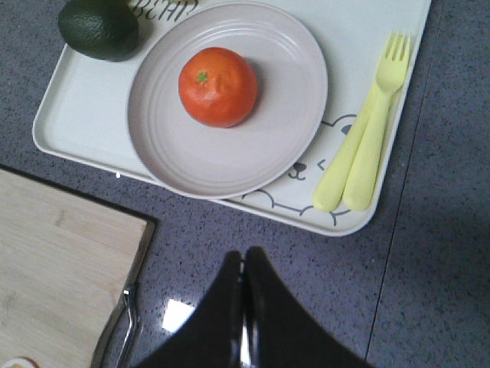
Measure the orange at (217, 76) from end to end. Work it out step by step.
Physical span ≈ 6.7 cm
Opposite edges: (217, 47), (217, 126)
Span in pixels = 126 - 47 = 79 px
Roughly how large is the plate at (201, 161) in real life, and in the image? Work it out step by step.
Physical span ≈ 19.8 cm
Opposite edges: (143, 164), (312, 36)
Span in pixels = sqrt((312 - 143)^2 + (164 - 36)^2) = 212 px
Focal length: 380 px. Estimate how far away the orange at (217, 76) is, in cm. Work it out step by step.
Depth = focal length * physical span / span in pixels = 380 * 6.7 / 79 = 32.2 cm
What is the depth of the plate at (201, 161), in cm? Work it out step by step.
Depth = focal length * physical span / span in pixels = 380 * 19.8 / 212 = 35.5 cm
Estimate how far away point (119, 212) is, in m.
0.365
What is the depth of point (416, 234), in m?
0.302
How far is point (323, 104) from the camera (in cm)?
32.3
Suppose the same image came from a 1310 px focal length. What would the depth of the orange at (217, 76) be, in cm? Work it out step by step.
Depth = focal length * physical span / span in pixels = 1310 * 6.7 / 79 = 111.1 cm
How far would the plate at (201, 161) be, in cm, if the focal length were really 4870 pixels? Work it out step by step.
Depth = focal length * physical span / span in pixels = 4870 * 19.8 / 212 = 454.8 cm
